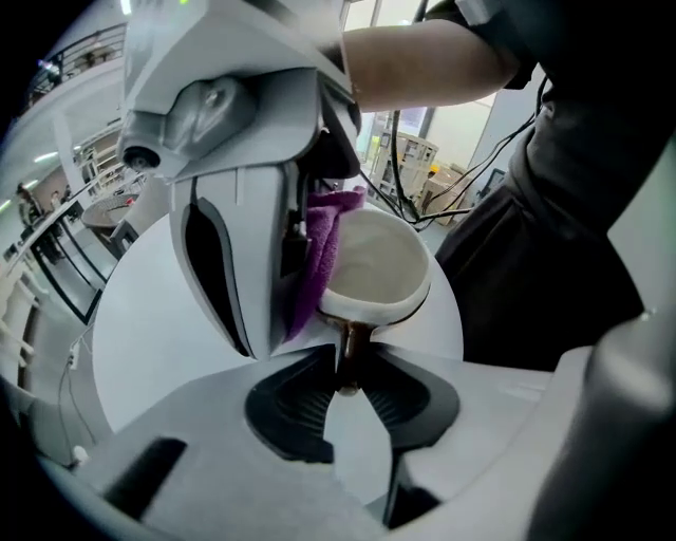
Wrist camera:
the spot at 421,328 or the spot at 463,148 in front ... The spot at 421,328.
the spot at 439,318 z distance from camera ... 18.7 centimeters.
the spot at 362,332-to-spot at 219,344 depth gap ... 4.6 centimeters.
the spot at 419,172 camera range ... 167.4 centimeters.
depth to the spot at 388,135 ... 150.2 centimeters.
